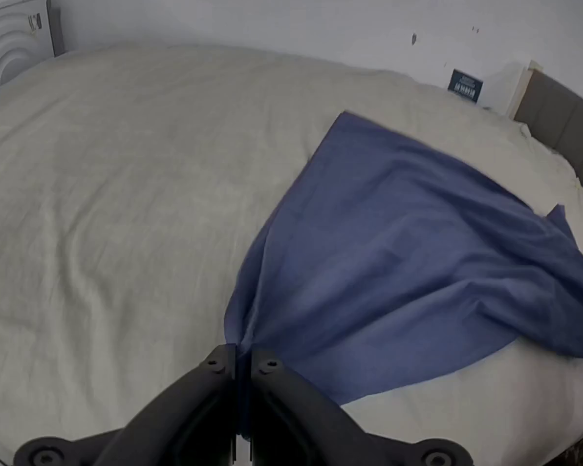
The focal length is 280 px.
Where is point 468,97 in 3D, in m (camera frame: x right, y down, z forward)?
(0.849, -0.605, 1.033)

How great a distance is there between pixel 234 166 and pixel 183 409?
29.1 centimetres

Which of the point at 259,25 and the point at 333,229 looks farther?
the point at 259,25

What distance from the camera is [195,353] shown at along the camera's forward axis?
0.568 feet

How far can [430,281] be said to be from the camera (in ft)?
0.812

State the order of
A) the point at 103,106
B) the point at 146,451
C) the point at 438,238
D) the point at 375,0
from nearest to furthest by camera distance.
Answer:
the point at 146,451
the point at 438,238
the point at 103,106
the point at 375,0

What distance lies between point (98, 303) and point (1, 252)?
0.473ft

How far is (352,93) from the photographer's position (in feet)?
2.016

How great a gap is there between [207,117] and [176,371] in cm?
36.6

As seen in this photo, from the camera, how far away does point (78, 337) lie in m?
0.154

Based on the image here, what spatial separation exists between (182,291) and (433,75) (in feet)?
4.222

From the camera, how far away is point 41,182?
0.799ft

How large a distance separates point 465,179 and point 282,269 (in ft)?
1.153

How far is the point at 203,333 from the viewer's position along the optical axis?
184 mm

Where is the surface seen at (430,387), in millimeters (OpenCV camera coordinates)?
(116, 122, 186)

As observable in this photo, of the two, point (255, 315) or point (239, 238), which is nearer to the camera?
point (255, 315)

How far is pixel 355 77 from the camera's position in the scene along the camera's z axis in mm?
748

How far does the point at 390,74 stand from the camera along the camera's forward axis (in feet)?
3.023

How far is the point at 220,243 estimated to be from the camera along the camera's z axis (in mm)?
241

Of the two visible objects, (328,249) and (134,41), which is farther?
(134,41)

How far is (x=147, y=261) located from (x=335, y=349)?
0.550ft

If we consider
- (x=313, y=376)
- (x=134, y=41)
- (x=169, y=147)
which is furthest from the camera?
(x=134, y=41)

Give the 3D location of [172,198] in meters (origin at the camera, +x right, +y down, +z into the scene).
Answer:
(-0.123, -0.037, 0.267)
